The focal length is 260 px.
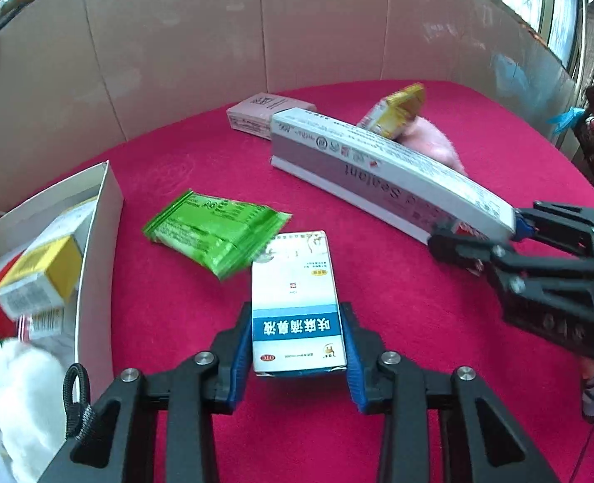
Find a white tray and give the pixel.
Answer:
[100, 262]

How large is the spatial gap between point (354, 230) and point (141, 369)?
0.150m

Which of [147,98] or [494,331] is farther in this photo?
[147,98]

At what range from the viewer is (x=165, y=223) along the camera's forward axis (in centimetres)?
14.6

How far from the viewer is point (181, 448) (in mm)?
40

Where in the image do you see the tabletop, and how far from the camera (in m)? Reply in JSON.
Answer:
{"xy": [341, 440], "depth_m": 0.088}

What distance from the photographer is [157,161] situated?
0.216 metres

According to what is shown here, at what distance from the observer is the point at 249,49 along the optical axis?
0.833 feet

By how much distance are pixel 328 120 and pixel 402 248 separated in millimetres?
100

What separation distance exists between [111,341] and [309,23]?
39.8cm

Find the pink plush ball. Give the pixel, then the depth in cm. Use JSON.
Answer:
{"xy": [431, 143], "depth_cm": 15.4}

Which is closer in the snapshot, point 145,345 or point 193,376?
point 193,376

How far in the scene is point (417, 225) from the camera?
0.147m

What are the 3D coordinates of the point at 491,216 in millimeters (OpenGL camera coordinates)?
(107, 14, -111)

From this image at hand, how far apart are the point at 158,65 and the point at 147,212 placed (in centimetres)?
19.7

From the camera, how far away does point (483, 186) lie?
0.612ft

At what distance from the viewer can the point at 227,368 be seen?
7.3 cm

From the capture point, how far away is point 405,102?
141mm

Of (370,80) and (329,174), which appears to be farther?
(370,80)

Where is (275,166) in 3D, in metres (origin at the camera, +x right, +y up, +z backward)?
(-0.017, 0.059, -0.196)
